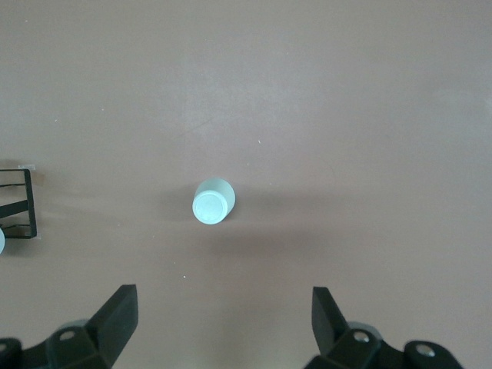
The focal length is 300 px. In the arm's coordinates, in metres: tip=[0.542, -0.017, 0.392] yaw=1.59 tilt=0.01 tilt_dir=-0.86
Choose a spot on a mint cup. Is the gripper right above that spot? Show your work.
Mint cup: pixel (214, 201)
Where the gripper would land: (241, 192)
Offset right in the image ≈ -0.040 m
Offset up in the image ≈ -0.001 m
Image right, in the arm's axes = (cos(yaw), sin(yaw)) = (cos(1.59), sin(1.59)) = (-0.019, 1.000)
Image up, in the arm's axes = (-sin(yaw), cos(yaw)) = (-1.000, -0.019)
Move = offset right * image right + offset up * image up = -0.040 * (-0.019, 1.000) + (-0.001) * (-1.000, -0.019) = (0.002, -0.040) m
New position = tip + move = (0.542, -0.017) + (0.002, -0.040) = (0.544, -0.057) m
Distance to move = sqrt(0.002^2 + (-0.040)^2) = 0.040 m
Lined up (within 0.02 m)? 0.040 >= 0.02, so no
